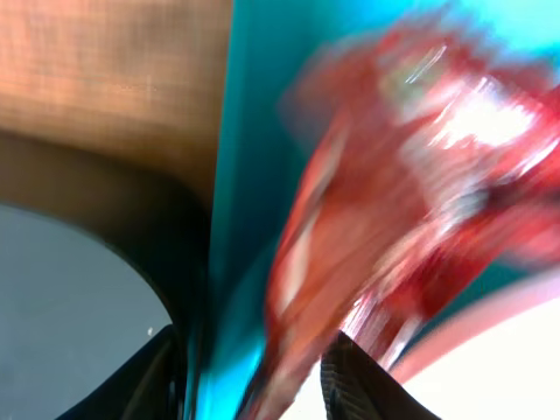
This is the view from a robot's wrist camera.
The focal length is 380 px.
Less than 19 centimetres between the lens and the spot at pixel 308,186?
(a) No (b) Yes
b
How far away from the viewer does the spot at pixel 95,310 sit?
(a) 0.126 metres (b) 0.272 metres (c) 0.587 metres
a
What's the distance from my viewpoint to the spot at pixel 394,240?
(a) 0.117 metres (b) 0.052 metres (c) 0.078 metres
c
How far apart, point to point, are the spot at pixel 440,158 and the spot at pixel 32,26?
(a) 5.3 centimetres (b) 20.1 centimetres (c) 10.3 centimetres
c
